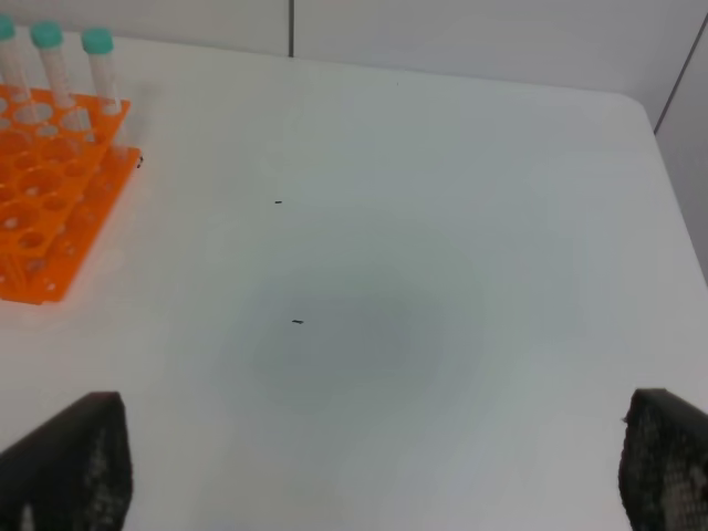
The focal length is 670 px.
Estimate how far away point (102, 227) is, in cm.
51.5
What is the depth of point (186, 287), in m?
0.48
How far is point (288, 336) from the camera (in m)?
0.46
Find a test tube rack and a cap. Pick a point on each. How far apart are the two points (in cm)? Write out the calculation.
Test tube rack: pixel (64, 176), depth ≈ 47.4 cm
Cap: pixel (96, 39), depth ≈ 48.0 cm
Difference in the image plane ≈ 10.0 cm
Depth difference = 48.0 - 47.4 = 0.6 cm
Total distance = √(difference in the image plane² + depth difference²) = √(10.0² + 0.6²) = 10.0 cm
